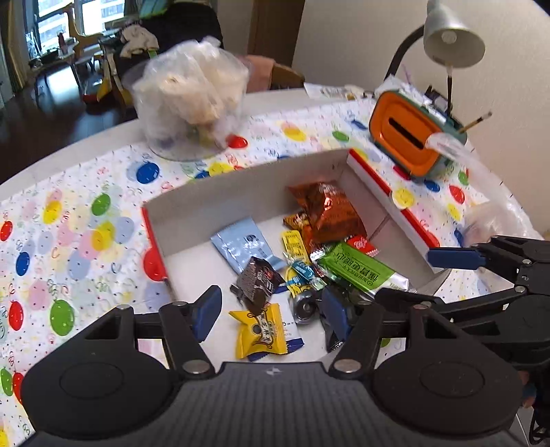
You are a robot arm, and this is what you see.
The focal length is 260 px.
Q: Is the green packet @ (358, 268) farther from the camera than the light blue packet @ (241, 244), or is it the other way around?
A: The light blue packet
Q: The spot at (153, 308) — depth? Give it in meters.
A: 0.278 m
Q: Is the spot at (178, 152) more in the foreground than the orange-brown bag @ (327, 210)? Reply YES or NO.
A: NO
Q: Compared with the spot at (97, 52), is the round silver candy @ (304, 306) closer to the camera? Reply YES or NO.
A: YES
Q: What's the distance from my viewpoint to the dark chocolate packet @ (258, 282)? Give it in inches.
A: 10.5 in
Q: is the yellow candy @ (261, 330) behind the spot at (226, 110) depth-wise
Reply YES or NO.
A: NO
